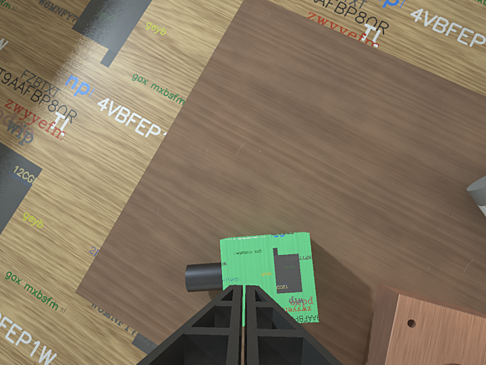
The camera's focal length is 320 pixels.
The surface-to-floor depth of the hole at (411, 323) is 0.9 centimetres.
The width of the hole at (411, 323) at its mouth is 0.6 centimetres.
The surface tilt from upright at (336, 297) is 90°.
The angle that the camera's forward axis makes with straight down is 9°.
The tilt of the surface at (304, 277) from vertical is 90°.
